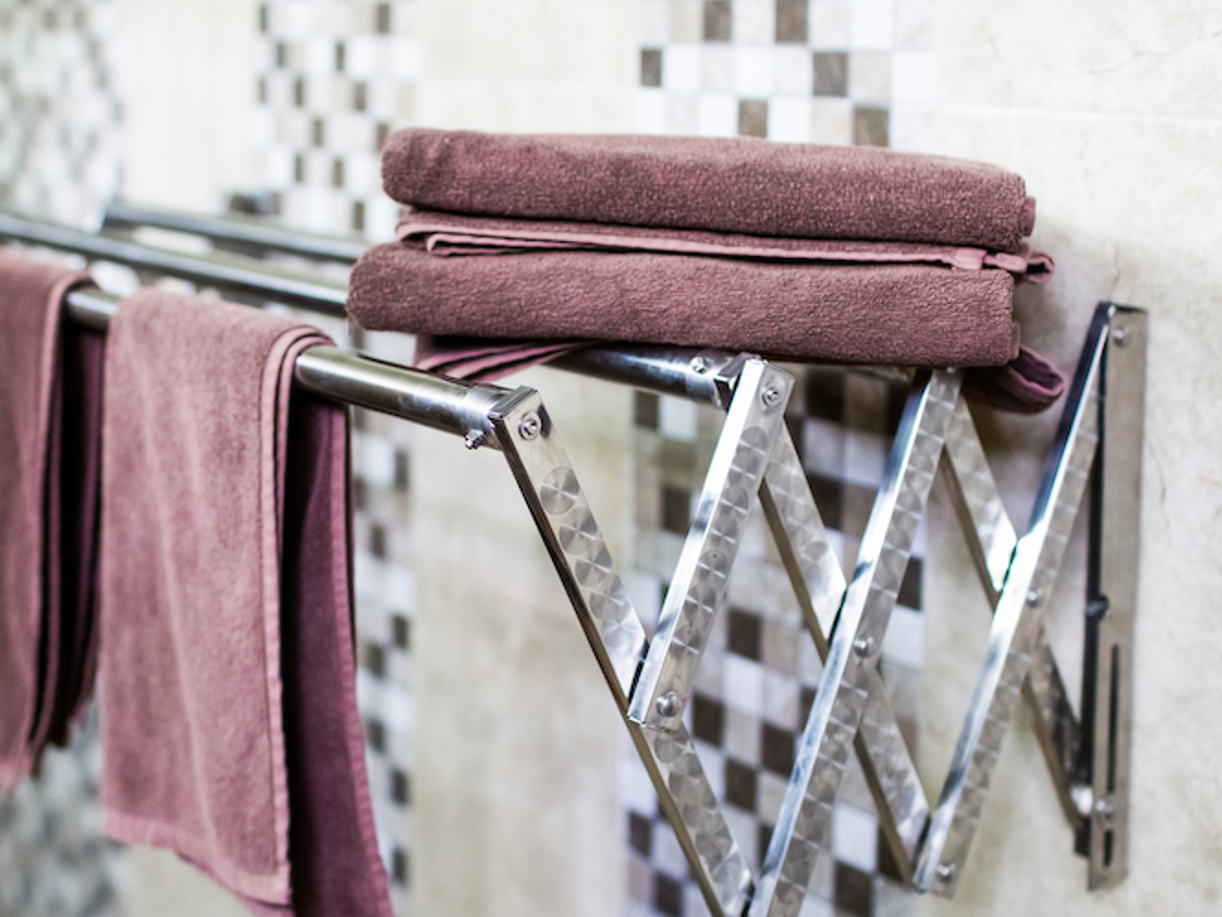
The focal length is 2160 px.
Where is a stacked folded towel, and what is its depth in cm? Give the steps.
Pixel: (707, 251)
Endpoints: (370, 251), (1049, 273)
Span in pixels = sqrt((1049 - 370)^2 + (273 - 251)^2) = 679 px
Physical span ≈ 30.5 cm
Distance from the camera = focal length * physical span / span in pixels = 2160 * 30.5 / 679 = 97.0 cm
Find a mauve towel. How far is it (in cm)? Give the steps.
Pixel: (696, 304)
Endpoints: (348, 288), (1016, 326)
Span in pixels = sqrt((1016 - 348)^2 + (326 - 288)^2) = 669 px
Physical span ≈ 29.9 cm
Distance from the camera = focal length * physical span / span in pixels = 2160 * 29.9 / 669 = 96.5 cm
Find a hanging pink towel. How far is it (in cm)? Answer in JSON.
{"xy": [236, 617], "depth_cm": 113.2}
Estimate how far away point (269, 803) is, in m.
1.13
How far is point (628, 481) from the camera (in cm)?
134.1
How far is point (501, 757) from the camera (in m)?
1.48
